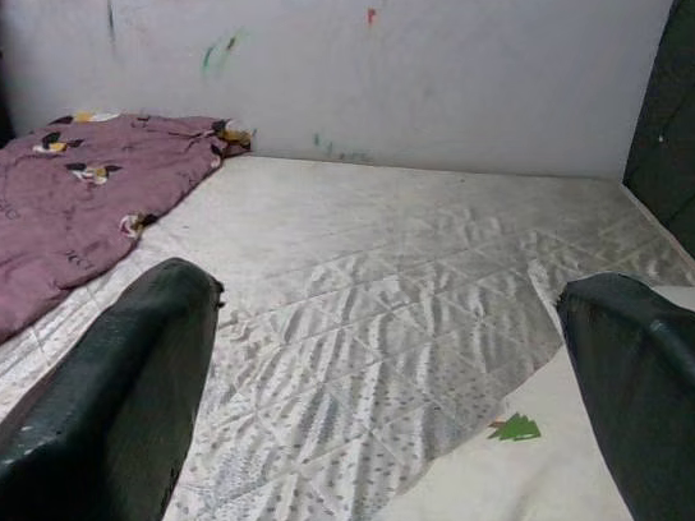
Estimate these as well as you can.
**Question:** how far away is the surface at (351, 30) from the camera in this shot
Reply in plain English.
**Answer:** Close to 53.0 inches.

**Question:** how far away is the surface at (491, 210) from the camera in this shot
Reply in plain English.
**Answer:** Close to 46.6 inches.

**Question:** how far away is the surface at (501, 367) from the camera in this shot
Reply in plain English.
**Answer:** Close to 28.2 inches.

